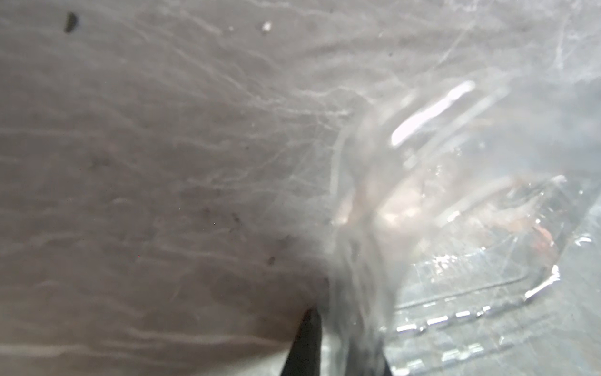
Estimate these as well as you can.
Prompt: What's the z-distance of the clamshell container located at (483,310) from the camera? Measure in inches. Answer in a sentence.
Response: It's about 4.4 in away.

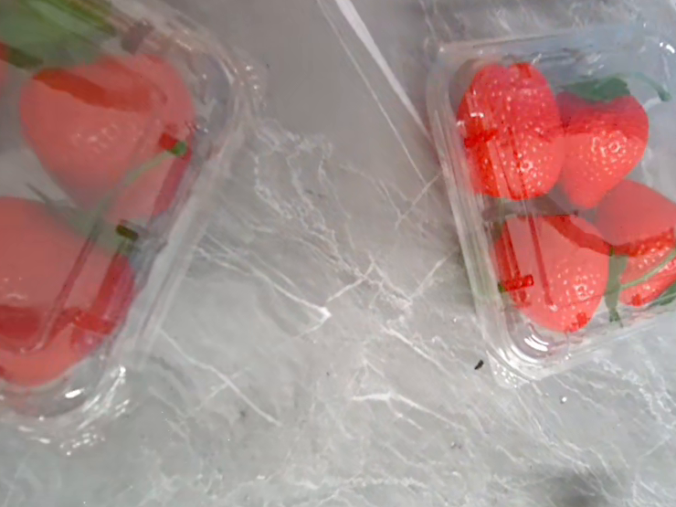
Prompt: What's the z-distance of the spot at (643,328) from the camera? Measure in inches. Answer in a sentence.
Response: It's about 9.3 in away.

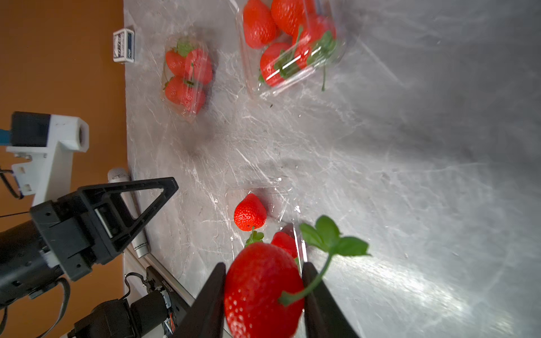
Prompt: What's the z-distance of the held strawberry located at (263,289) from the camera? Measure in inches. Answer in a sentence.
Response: It's about 2.7 in away.

